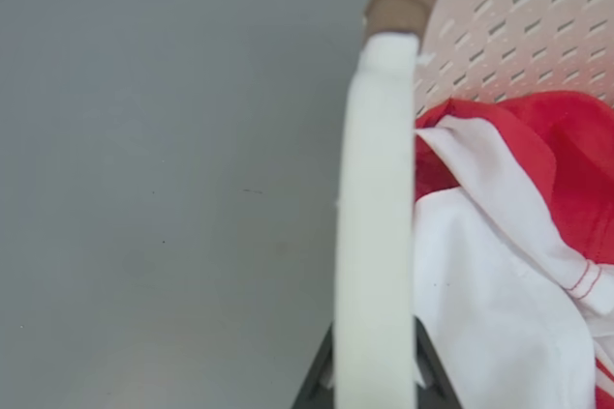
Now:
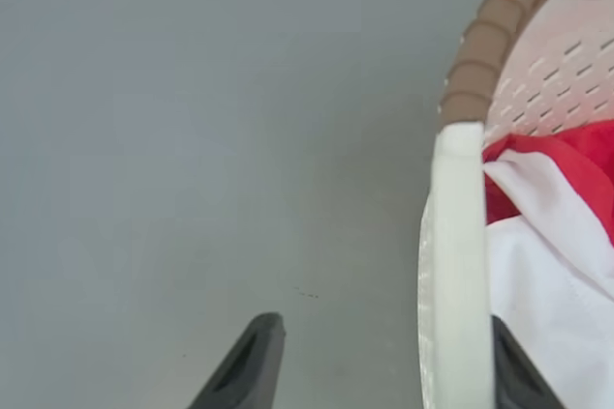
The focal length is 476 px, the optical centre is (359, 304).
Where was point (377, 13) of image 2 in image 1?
out of view
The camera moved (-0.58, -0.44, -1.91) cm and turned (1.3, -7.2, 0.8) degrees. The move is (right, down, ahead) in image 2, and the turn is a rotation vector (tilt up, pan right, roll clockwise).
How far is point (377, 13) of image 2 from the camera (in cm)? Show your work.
Same point in image 1: out of view, so can't triangulate
Depth by eye ~ 23.7 cm
